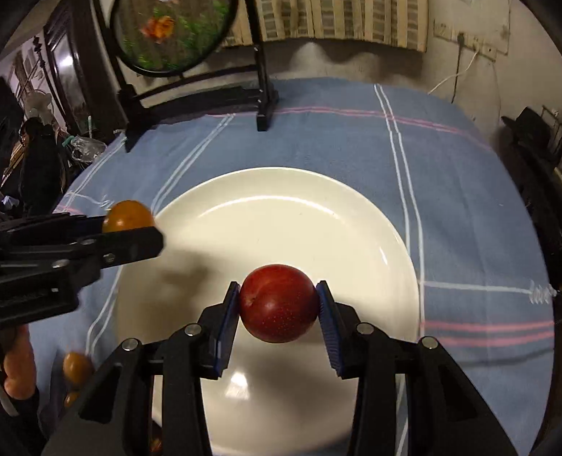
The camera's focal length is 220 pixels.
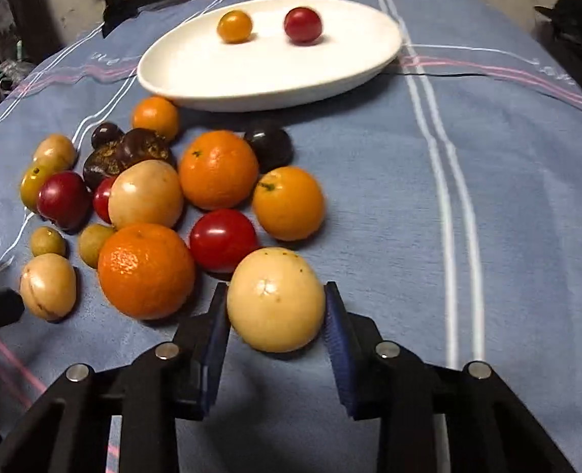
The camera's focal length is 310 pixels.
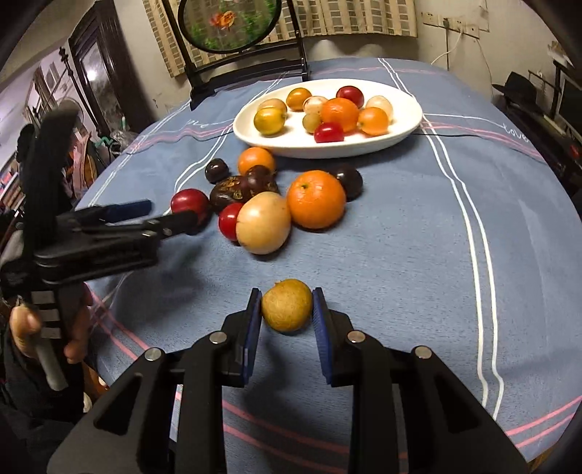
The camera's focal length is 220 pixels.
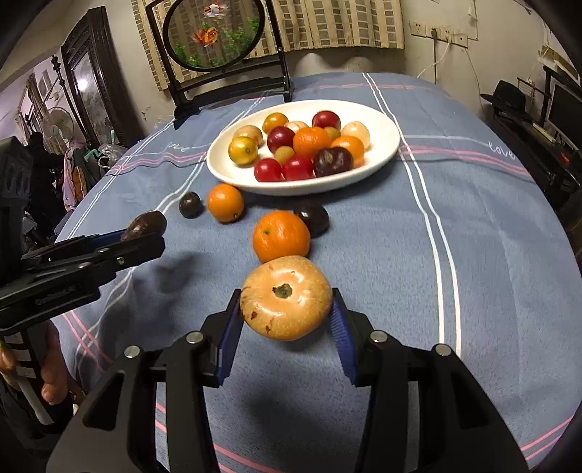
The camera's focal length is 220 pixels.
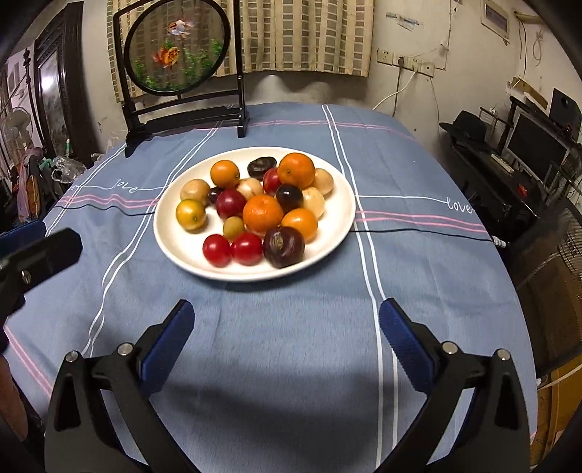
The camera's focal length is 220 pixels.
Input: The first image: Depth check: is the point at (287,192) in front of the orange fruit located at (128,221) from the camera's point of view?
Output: no
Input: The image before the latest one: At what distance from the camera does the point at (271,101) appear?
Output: Estimated at 19.8in.
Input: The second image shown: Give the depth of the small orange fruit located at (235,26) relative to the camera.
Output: Maybe 10.8in.
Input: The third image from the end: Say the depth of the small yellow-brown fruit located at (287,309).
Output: 4.1in, roughly.
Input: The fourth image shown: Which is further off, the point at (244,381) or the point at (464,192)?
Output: The point at (464,192).
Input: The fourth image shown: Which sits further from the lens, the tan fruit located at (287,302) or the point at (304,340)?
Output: The point at (304,340) is further.
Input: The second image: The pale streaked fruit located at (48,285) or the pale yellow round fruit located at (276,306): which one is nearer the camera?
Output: The pale yellow round fruit is closest.
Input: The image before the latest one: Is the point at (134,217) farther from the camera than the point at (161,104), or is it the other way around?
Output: The point at (161,104) is the more distant one.
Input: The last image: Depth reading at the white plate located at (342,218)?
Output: About 9.8in.
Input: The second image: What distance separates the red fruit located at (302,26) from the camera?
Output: Its depth is about 9.9in.
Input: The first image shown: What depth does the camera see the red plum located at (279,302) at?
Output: That's 3.9in.
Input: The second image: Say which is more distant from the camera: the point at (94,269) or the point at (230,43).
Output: That would be the point at (230,43).
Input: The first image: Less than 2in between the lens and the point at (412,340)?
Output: no
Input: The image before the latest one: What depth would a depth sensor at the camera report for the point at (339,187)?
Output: Around 8.1in.
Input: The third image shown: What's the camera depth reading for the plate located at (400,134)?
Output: The depth is 7.0in.
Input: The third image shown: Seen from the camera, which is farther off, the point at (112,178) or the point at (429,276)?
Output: The point at (112,178) is deeper.
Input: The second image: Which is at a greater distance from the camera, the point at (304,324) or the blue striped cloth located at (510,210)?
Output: The blue striped cloth located at (510,210) is farther.
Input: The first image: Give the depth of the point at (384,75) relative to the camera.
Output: 28.1in.
